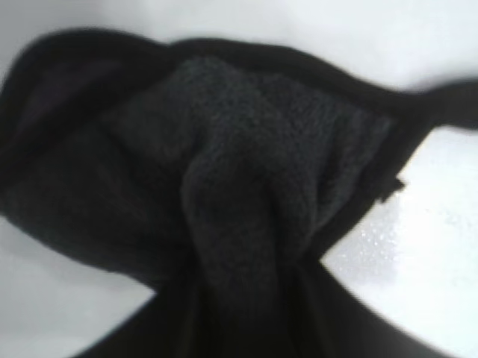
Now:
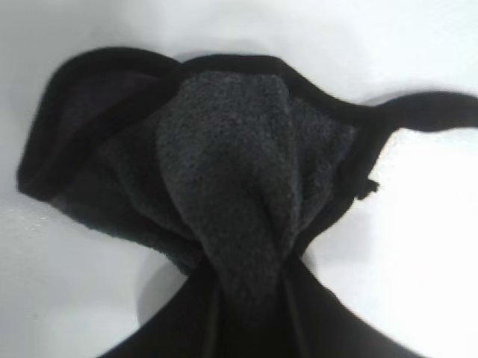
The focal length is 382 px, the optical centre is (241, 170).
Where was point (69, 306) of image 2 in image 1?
out of view
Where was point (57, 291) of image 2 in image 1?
out of view
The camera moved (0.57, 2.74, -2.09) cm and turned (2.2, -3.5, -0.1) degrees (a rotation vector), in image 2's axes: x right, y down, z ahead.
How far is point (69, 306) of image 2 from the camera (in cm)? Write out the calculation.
Match in image 1: out of view, so can't triangulate
Estimated depth: about 13.6 cm
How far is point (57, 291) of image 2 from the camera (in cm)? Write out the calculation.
Match in image 1: out of view, so can't triangulate
Estimated depth: about 13.5 cm
